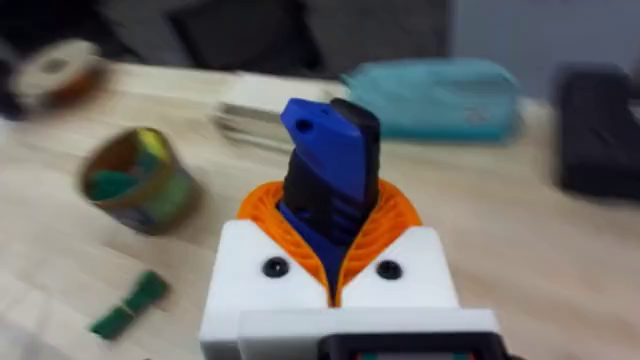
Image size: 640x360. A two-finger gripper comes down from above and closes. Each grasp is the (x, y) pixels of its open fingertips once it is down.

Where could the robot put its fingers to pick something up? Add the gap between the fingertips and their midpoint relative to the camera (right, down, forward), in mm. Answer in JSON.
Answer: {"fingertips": [[119, 301], [150, 324]], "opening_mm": 67, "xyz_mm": [-246, 180, 474]}

